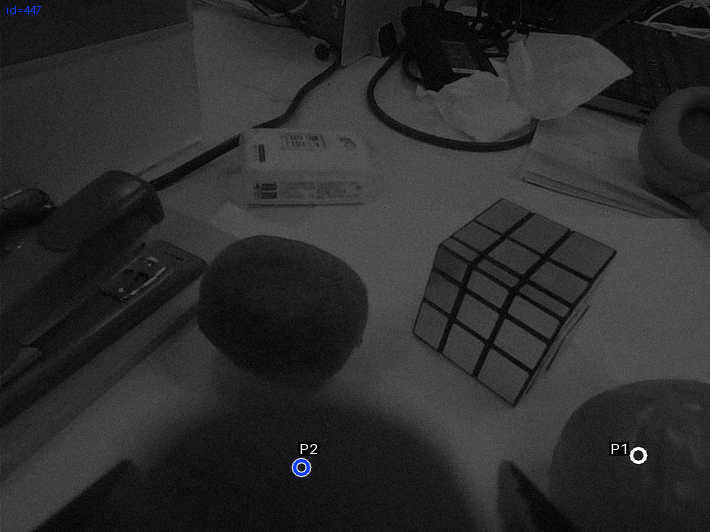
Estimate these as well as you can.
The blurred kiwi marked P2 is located 99 mm from the end effector's fingertips.
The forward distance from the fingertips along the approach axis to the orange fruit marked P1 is 32 mm.
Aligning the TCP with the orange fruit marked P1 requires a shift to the right.
